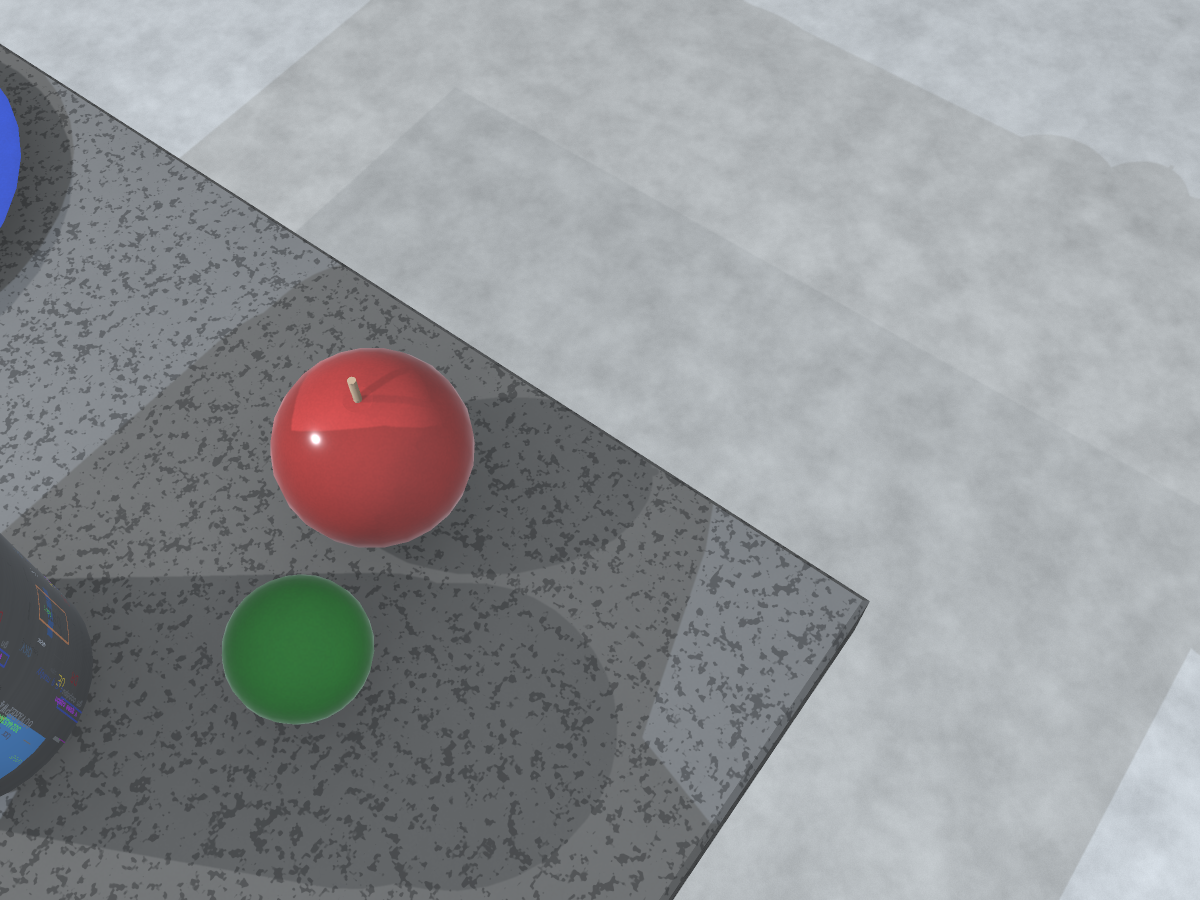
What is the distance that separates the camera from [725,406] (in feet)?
4.117

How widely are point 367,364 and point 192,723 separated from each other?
0.392 feet

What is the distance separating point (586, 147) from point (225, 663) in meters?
1.180

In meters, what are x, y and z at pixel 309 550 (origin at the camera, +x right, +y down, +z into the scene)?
(-0.094, 0.032, 0.384)

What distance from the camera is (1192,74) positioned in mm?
1492

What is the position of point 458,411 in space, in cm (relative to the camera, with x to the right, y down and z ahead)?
(-4.3, -1.2, 36.1)

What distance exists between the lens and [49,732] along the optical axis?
1.110 ft

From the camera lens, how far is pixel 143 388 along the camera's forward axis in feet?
1.359

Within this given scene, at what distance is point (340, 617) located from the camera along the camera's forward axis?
0.334 m

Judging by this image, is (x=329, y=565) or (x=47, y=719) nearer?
(x=47, y=719)

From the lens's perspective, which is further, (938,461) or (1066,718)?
(938,461)

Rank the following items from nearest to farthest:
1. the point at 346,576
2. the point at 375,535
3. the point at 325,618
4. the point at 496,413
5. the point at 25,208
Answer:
1. the point at 325,618
2. the point at 375,535
3. the point at 346,576
4. the point at 496,413
5. the point at 25,208

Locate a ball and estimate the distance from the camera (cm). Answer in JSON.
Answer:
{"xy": [297, 649], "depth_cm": 32.5}

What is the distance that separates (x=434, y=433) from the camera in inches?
13.75

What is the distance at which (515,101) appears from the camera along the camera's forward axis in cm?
146.8

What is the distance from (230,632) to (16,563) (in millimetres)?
59

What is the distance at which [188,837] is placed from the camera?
0.341 metres

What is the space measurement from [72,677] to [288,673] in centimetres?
7.0
